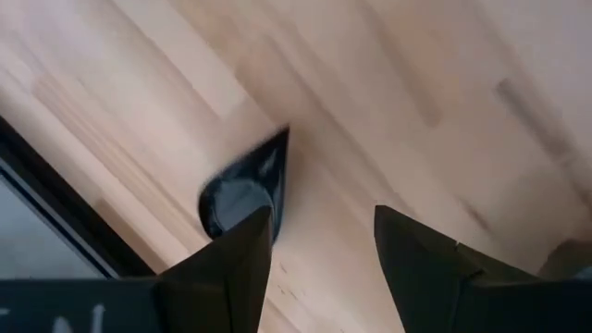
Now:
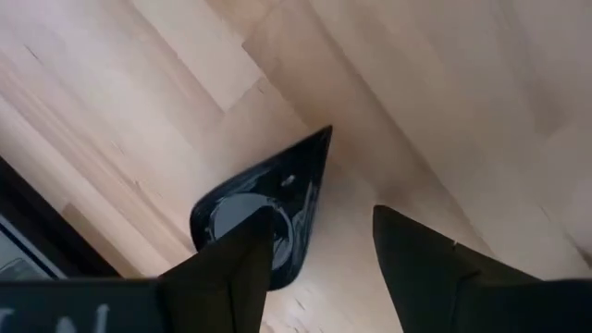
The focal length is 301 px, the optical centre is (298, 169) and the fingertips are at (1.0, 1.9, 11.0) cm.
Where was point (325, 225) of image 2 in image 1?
[292, 197]
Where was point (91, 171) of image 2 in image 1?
[121, 171]
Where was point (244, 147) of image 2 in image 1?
[235, 144]
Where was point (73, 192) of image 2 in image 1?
[106, 190]
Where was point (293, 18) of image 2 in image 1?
[266, 57]
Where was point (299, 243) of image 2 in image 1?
[277, 213]
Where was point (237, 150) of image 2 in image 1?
[230, 147]
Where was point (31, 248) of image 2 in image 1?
[81, 241]
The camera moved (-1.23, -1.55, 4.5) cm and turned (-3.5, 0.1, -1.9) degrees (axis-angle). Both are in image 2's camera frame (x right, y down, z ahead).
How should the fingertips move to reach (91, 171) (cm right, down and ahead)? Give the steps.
Same point in image 1: (121, 171)
Lens distortion: small
With the camera's turn undone = (121, 171) rotated by (3.5, -0.1, 1.9) degrees = (120, 147)
Disparity in x = 120 − 91 = 29 px
Pixels from centre = 120 − 298 = -178 px
Depth = (focal length × move right − pixels from centre × move ahead) / disparity = (301 × (-1.23) − (-178) × 4.5) / 29 = (-370.23 − (-801)) / 29 = 430.77 / 29 = 14.9 cm
Right of the camera ≈ -10.4 cm
Down from the camera ≈ 0.1 cm
From the fingertips = (right, down, depth) − fingertips = (-10.4, 0.1, 14.9) − (1.0, 1.9, 11.0) = (-11.4, -1.8, 3.9) cm
Between the fingers? no
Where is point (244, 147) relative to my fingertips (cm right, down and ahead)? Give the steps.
Same point in image 1: (235, 144)
Lens distortion: small
With the camera's turn undone = (235, 144) rotated by (3.5, -0.1, 1.9) degrees = (235, 123)
Disparity in y = 123 − 147 = -24 px
Pixels from centre = 123 − 169 = -46 px
Depth = (focal length × move down − pixels from centre × move ahead) / disparity = (301 × (-1.55) − (-46) × 4.5) / (-24) = (-466.55 − (-207)) / (-24) = -259.55 / (-24) = 10.8 cm
Right of the camera = (x − centre x) × depth / focal length = (244 − 298) × 10.8 / 301 = -1.9 cm
Down from the camera = (y − centre y) × depth / focal length = (147 − 169) × 10.8 / 301 = -0.8 cm
From the fingertips = (right, down, depth) − fingertips = (-1.9, -0.8, 10.8) − (1.0, 1.9, 11.0) = (-2.9, -2.7, -0.2) cm
Between the fingers? no
